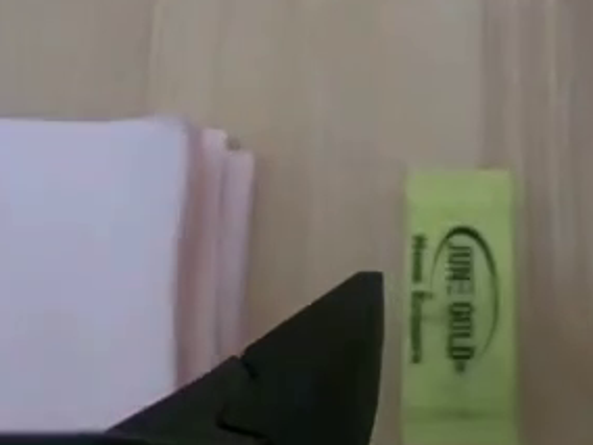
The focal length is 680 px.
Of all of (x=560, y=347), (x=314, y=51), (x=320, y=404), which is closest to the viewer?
(x=320, y=404)

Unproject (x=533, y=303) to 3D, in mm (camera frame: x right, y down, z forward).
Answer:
(42, 15, 116)

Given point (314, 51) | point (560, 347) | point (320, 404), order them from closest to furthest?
point (320, 404), point (560, 347), point (314, 51)

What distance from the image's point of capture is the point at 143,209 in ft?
0.407

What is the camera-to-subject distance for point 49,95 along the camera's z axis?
14.8 centimetres

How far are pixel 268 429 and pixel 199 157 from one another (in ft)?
0.237

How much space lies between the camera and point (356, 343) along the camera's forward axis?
0.087 meters

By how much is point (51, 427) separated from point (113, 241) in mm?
32

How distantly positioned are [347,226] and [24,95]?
72 mm

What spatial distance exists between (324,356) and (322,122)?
6.4 cm

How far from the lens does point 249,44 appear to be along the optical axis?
0.138 meters

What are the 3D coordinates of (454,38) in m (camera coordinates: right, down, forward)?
(0.030, -0.036, 0.127)

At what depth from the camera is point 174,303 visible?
0.126 m

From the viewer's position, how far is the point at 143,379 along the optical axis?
123 mm

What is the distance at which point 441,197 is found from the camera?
11.9cm

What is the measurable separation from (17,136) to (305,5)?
58 millimetres

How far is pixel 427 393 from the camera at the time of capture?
11.4 cm

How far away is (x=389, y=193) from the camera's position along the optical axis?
12.6cm

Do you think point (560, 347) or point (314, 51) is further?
point (314, 51)

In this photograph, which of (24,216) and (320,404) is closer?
(320,404)

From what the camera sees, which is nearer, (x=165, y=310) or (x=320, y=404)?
(x=320, y=404)

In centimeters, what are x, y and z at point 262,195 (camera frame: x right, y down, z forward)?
(-0.6, -0.5, 13.3)
